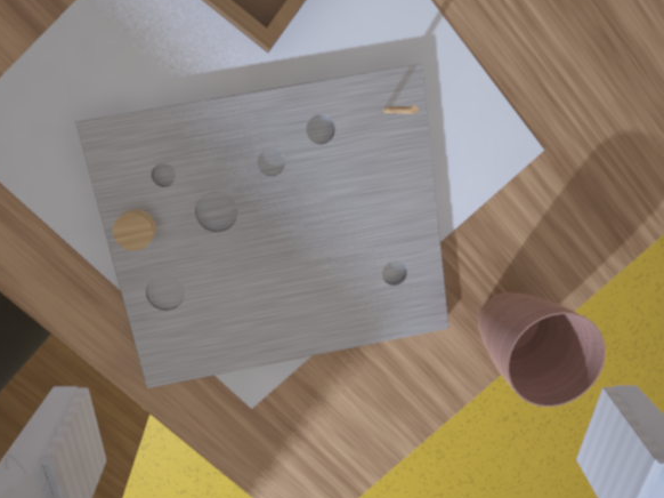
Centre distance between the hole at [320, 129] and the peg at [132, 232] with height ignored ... 0.133 meters
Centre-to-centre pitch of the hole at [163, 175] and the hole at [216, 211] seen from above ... 0.040 meters
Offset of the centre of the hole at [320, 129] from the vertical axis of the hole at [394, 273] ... 0.110 meters
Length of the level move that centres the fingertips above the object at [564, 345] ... 0.188 meters
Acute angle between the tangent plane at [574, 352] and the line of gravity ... 7 deg
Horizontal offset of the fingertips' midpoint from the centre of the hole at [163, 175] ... 0.078 meters
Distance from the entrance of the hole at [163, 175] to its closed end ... 0.008 meters
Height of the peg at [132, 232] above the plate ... 0.012 meters
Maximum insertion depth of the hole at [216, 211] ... 0.007 meters
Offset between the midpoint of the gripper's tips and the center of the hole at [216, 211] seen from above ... 0.041 meters
